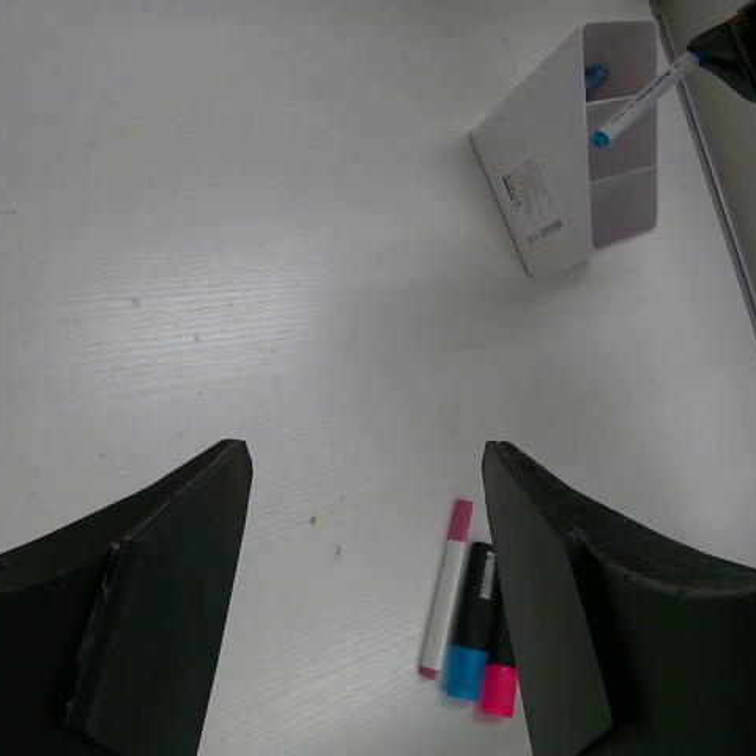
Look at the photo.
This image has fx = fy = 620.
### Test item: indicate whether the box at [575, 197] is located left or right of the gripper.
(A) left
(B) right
B

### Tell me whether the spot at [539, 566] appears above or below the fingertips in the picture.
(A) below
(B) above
A

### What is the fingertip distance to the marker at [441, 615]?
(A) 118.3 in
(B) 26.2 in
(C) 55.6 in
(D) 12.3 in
D

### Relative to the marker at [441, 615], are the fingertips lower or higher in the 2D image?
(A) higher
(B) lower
A

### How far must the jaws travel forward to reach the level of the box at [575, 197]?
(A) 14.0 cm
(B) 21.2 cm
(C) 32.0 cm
C

